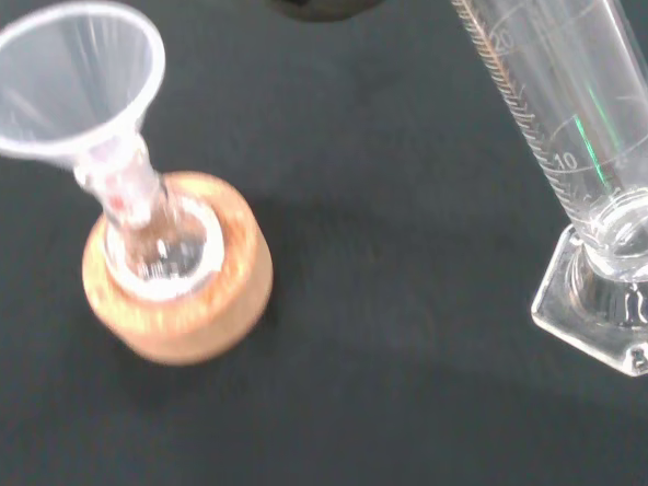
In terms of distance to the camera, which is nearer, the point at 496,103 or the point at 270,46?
the point at 496,103

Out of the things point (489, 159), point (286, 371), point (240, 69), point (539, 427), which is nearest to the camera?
point (539, 427)

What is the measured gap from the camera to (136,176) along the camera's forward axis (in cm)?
24.4

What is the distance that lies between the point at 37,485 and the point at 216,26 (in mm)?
269

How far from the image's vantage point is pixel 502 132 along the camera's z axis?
33.1 cm

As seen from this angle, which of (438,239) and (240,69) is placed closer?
(438,239)

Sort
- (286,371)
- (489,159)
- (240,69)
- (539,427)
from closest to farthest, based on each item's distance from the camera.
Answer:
(539,427), (286,371), (489,159), (240,69)

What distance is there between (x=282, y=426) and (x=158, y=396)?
2.28 inches

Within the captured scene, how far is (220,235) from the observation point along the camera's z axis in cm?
28.5

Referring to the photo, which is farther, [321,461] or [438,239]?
[438,239]

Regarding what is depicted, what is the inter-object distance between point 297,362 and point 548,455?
0.106 metres

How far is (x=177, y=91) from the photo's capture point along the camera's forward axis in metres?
0.382

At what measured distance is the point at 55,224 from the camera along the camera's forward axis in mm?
349

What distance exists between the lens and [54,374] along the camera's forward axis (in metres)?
0.304

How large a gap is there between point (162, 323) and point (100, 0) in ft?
0.854

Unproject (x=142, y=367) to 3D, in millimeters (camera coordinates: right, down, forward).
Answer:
(-81, 56, 299)

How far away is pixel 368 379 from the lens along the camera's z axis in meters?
0.278

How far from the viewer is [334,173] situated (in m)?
0.335

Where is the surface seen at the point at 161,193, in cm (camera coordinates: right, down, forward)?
(-6.4, -2.0, 26.4)

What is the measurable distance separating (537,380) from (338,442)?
8.3 cm

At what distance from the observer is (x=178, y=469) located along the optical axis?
0.894 feet

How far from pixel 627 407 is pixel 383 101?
18.8 cm

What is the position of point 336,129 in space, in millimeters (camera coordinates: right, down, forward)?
(7, -59, 350)
